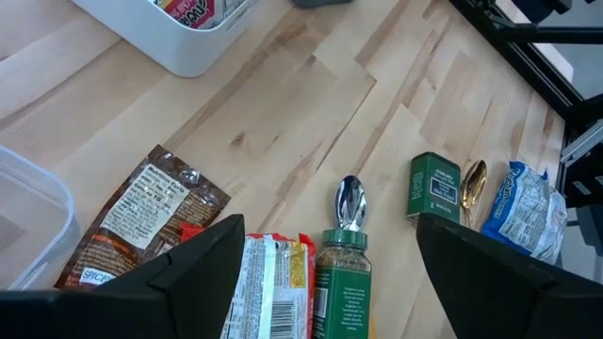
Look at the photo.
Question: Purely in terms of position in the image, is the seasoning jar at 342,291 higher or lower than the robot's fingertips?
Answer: lower

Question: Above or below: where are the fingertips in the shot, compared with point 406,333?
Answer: above

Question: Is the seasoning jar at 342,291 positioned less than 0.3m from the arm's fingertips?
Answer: yes

